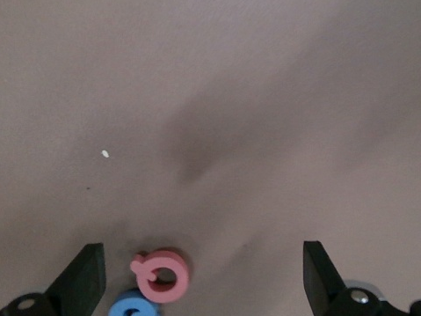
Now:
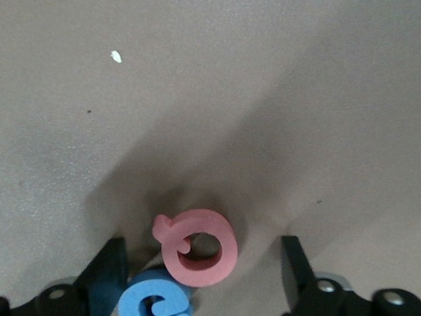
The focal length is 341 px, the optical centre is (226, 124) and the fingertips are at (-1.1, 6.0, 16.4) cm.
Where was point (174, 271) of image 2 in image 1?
[145, 292]
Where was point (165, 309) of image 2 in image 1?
out of view
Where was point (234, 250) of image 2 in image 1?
[186, 278]
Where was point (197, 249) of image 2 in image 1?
[161, 277]
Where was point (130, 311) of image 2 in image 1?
out of view
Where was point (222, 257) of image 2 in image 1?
[178, 283]
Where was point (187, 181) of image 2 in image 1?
[155, 231]
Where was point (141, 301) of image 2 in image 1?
[124, 312]
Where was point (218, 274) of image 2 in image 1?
[175, 294]
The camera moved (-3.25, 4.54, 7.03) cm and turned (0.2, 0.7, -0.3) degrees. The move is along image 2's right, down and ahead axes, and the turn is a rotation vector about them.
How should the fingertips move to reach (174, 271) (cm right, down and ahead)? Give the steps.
Same point in image 1: (145, 292)
Lens distortion: small
Corrected for the turn = (145, 292) rotated by (-0.2, -0.7, 0.3) degrees = (140, 294)
Shift in x = 140 - 174 = -34 px
Pixels from centre = 140 - 226 = -86 px
Depth = (focal length × move right - pixels from centre × move ahead) / shift = (341 × (-3.25) - (-86) × 7.03) / (-34) = (-1108.25 - (-604.58)) / (-34) = -503.67 / (-34) = 14.8 cm
Right of the camera = (x - centre x) × depth / focal length = (174 - 226) × 14.8 / 341 = -2.3 cm
Down from the camera = (y - centre y) × depth / focal length = (271 - 124) × 14.8 / 341 = 6.4 cm
From the fingertips = (right, down, depth) - fingertips = (-2.3, 6.4, 14.8) - (-1.1, 6.0, 16.4) = (-1.2, 0.4, -1.6) cm
Between the fingers? yes
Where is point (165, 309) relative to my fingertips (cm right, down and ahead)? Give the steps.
Same point in image 1: out of view, so can't triangulate
Depth ≈ 14.7 cm
Right of the camera = (x - centre x) × depth / focal length = (165 - 226) × 14.7 / 341 = -2.6 cm
Down from the camera = (y - centre y) × depth / focal length = (309 - 124) × 14.7 / 341 = 8.0 cm
From the fingertips = (right, down, depth) - fingertips = (-2.6, 8.0, 14.7) - (-1.1, 6.0, 16.4) = (-1.5, 2.0, -1.7) cm
Between the fingers? no
